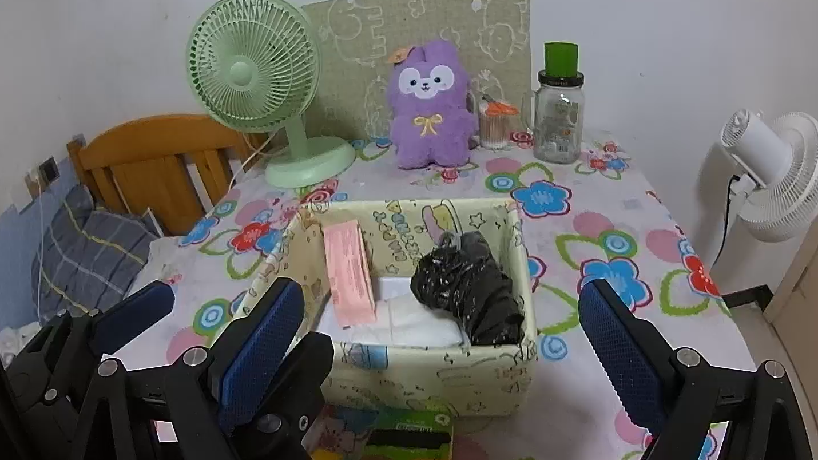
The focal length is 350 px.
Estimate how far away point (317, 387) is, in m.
0.094
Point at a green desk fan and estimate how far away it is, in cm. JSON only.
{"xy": [250, 54], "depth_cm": 40.3}
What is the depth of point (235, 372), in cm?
6.5
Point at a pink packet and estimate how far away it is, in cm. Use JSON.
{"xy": [346, 260], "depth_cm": 30.3}
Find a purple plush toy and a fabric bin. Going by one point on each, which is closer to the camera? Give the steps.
Purple plush toy: at (432, 129), depth ≈ 54.4 cm
Fabric bin: at (486, 381), depth ≈ 18.7 cm
Compare the depths: 18.7 < 54.4
Closer: fabric bin
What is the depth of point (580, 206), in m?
0.442
